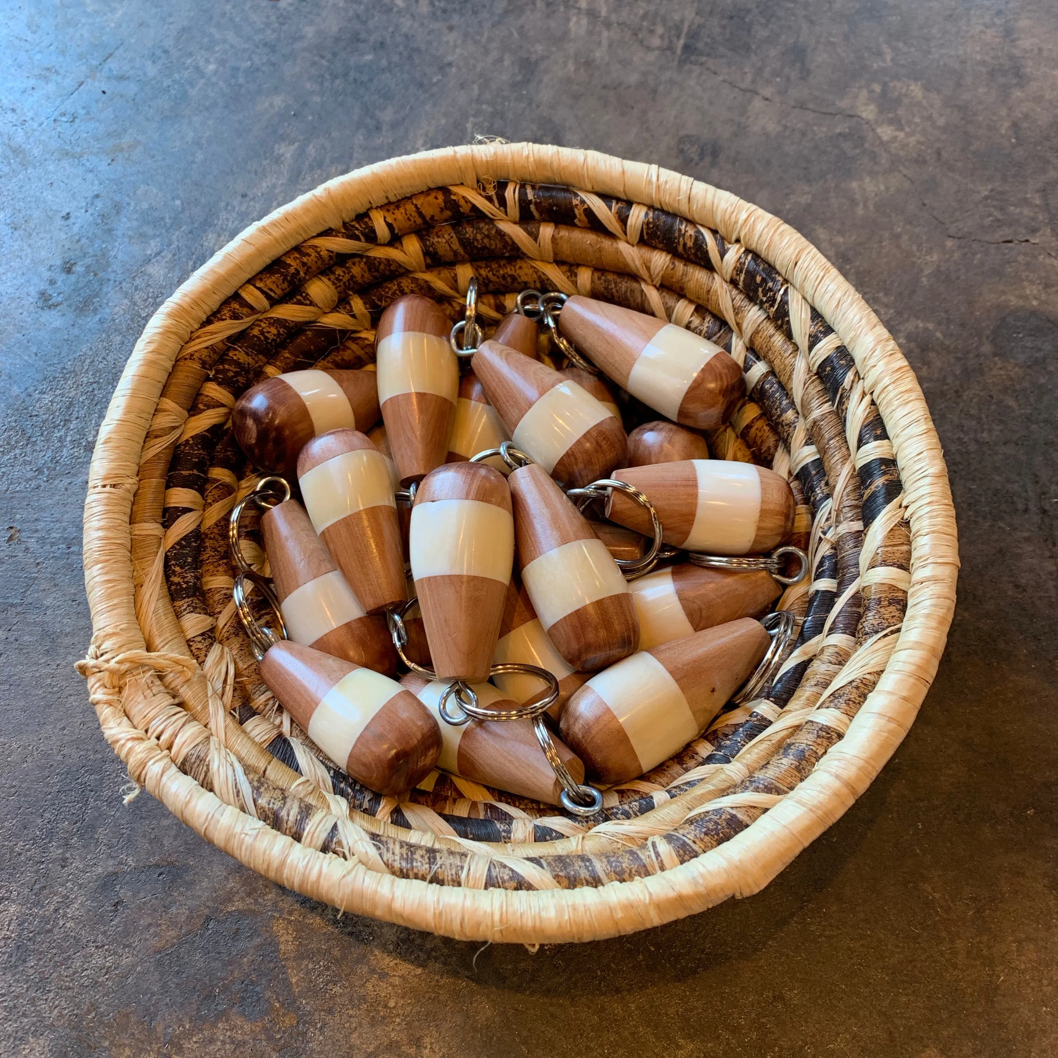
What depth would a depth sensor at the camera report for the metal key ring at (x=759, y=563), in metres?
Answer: 0.364 metres
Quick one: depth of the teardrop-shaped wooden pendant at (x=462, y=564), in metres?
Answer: 0.340 metres
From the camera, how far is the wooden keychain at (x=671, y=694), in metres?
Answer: 0.340 metres
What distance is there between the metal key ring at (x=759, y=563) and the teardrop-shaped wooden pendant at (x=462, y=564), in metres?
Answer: 0.082 metres
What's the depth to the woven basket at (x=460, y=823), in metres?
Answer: 0.340 metres
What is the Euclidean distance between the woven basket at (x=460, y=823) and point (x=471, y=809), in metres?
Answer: 0.010 metres
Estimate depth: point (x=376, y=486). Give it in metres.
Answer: 0.364 metres
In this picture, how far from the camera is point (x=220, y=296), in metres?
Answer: 0.381 metres
